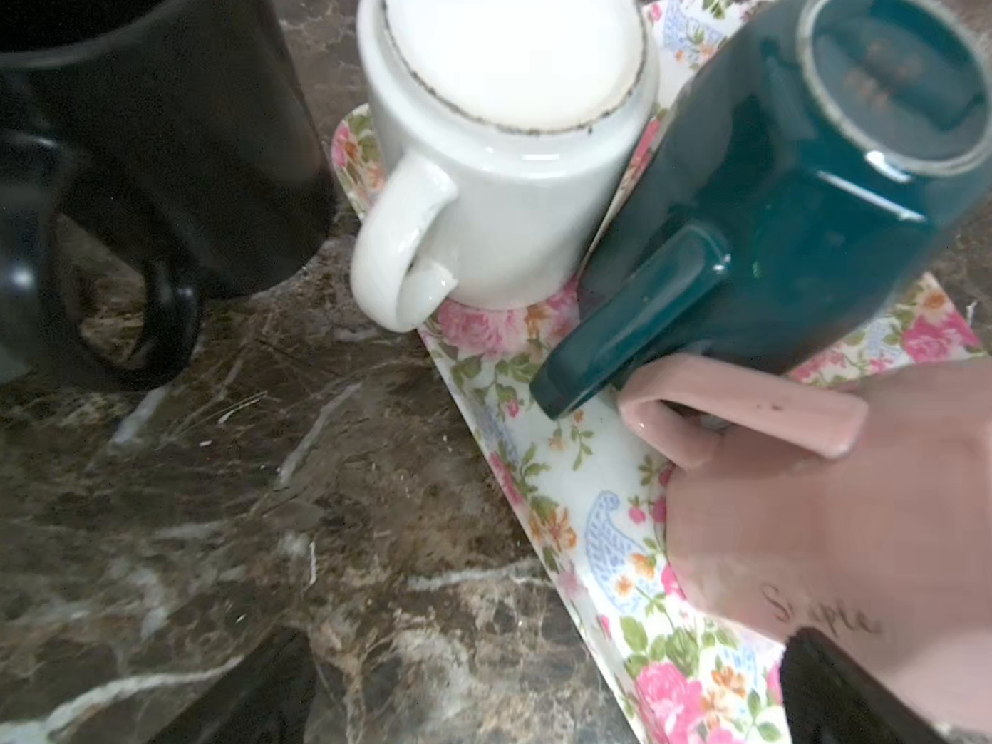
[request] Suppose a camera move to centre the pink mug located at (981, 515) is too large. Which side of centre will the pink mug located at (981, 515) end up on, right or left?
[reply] left
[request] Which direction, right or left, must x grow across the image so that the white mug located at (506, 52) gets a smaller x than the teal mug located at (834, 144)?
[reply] right
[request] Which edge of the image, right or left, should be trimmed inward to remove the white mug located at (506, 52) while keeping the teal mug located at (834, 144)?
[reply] left
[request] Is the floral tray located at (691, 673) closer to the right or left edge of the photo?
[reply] right
